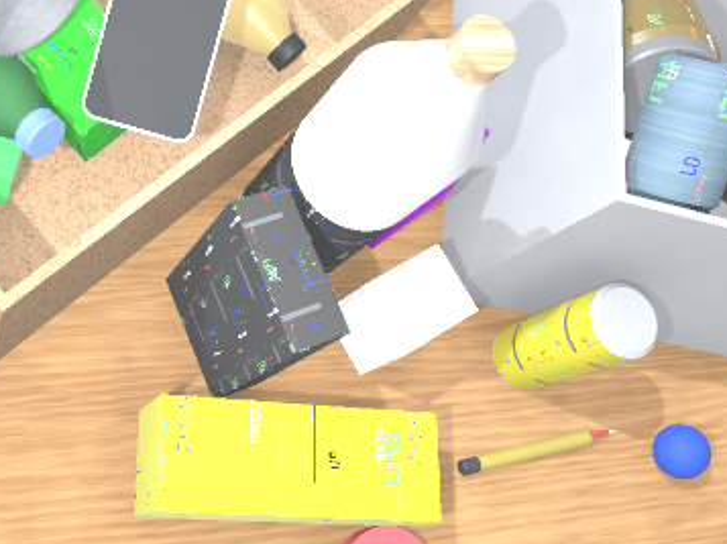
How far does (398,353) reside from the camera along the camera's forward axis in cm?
69.1

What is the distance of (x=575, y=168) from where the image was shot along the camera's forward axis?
657mm

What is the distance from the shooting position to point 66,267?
522mm

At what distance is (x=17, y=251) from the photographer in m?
0.665

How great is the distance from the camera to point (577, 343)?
70.7 centimetres

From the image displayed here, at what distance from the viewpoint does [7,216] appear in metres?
0.669

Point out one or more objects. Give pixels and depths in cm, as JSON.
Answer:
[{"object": "bottle", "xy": [389, 135], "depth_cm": 52.0}]

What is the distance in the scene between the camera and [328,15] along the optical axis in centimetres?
80.7
